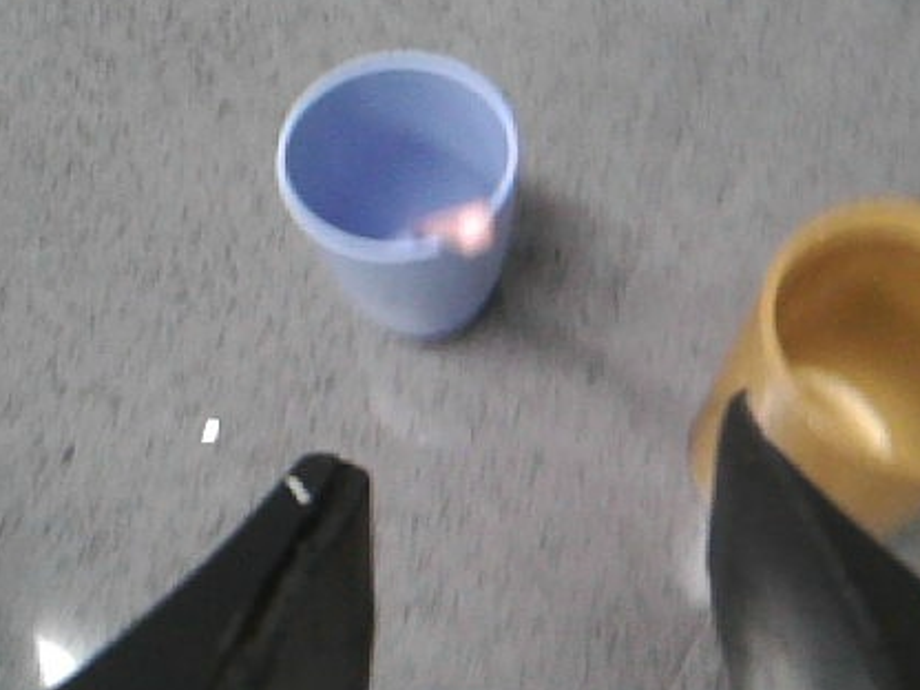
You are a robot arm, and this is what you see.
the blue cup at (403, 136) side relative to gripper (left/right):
Left
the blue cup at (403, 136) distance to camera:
40.0 cm
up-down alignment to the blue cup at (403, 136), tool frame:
3.8 cm down
